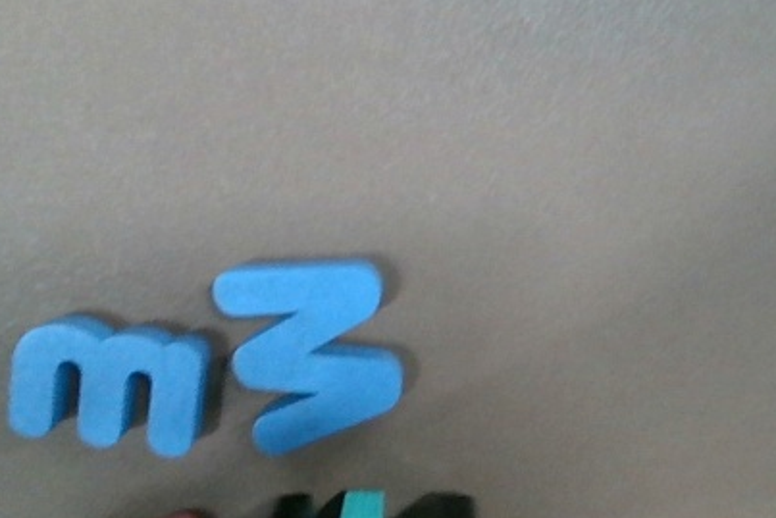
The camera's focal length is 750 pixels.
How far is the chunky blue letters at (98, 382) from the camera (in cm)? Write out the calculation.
Real size: about 3.9 cm
Edges: (9, 369), (209, 398)
Size in the image = sqrt((209 - 9)^2 + (398 - 369)^2) = 202 px
Depth = focal length * real size / size in the image = 750 * 3.9 / 202 = 14.5 cm
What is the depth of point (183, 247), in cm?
15.0
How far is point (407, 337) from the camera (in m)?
0.15
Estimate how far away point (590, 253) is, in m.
0.15
